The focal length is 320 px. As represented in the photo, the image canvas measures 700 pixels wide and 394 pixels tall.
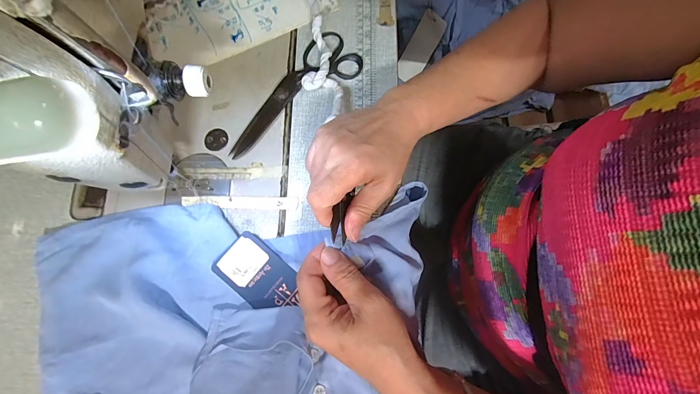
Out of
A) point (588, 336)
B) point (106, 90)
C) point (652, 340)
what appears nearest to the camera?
point (106, 90)

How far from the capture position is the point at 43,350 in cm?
27.3

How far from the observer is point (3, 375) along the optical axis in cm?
27.7

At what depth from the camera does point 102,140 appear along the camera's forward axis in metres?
0.160

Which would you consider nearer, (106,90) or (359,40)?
(106,90)

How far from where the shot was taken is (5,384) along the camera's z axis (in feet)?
0.901

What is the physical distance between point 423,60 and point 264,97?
32.8 centimetres

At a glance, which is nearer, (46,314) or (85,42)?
(85,42)

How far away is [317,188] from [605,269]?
20.0 centimetres

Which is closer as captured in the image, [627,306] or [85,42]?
[85,42]

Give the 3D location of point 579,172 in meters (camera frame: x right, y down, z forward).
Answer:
(0.168, -0.018, 0.229)

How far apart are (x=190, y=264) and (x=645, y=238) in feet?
1.128

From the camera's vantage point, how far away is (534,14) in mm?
294

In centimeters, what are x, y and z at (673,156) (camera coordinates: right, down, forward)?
(18.9, -2.4, 18.2)

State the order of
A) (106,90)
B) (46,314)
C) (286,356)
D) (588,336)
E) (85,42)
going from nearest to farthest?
(85,42) < (106,90) < (588,336) < (286,356) < (46,314)

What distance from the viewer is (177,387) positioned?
0.269 m

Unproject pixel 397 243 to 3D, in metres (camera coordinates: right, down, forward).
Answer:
(0.043, 0.042, 0.285)

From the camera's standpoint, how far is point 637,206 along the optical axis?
195 millimetres

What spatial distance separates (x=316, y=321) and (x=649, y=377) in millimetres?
200

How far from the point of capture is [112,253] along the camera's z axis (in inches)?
11.71

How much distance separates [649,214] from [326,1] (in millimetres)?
362

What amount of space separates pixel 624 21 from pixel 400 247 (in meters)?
0.246

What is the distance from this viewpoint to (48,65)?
0.130 m
